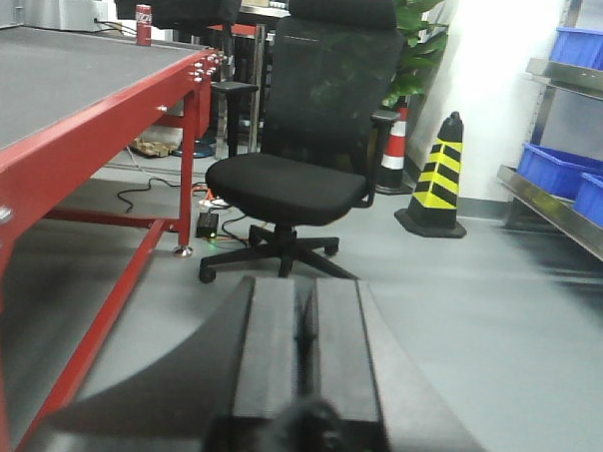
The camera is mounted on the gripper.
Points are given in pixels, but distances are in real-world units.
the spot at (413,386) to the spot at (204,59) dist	6.3 ft
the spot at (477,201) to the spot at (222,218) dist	4.7 ft
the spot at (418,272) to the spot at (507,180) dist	2.6 ft
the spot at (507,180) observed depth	8.3 ft
